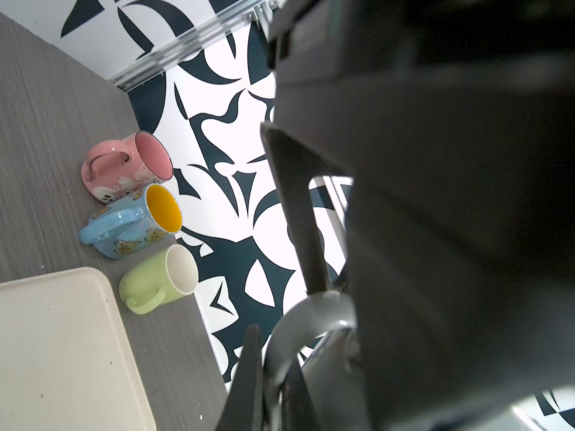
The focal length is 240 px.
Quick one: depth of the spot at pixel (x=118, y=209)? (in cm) Depth: 36.4 cm.
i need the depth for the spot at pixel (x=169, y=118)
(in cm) The camera is 64.6 cm from the spot at pixel (x=169, y=118).
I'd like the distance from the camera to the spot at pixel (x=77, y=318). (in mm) It's 316 mm away.
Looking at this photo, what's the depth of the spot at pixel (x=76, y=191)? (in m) 0.387 m, roughly.
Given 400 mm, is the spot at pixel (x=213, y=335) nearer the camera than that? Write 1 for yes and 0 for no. 0
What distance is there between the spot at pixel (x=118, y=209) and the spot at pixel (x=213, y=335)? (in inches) roughly 15.4 in
